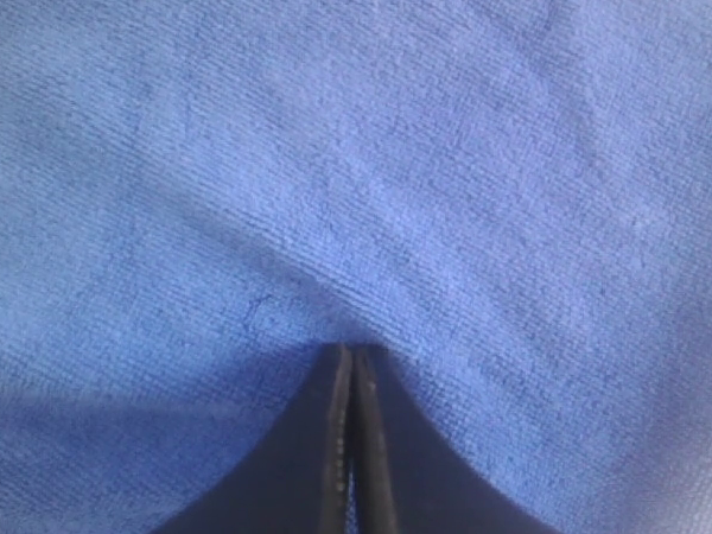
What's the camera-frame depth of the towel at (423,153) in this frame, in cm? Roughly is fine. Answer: 11 cm
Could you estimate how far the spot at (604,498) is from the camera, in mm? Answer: 120 mm
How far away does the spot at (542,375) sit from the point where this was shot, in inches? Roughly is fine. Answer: 5 in
